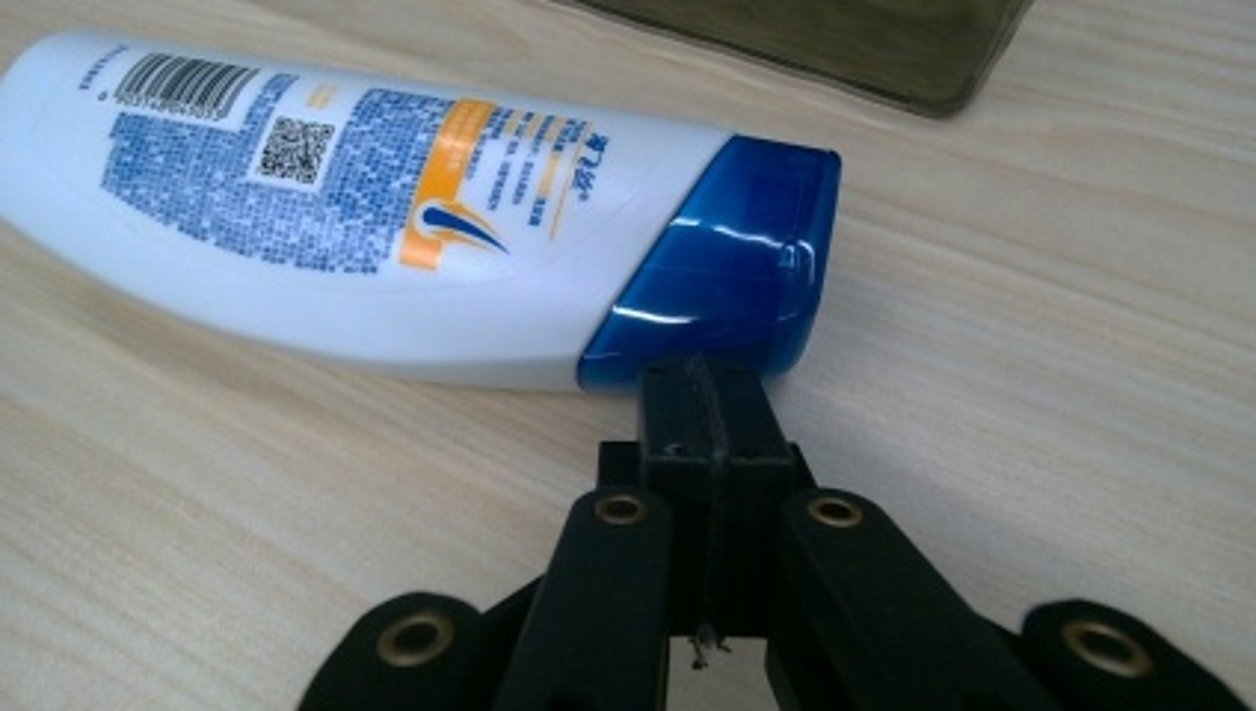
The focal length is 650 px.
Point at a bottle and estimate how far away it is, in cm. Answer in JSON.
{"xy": [433, 232], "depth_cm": 11.1}
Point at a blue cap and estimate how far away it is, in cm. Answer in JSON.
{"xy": [721, 294], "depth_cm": 11.0}
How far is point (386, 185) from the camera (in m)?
0.11
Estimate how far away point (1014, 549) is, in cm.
11.6
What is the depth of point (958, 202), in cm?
14.4
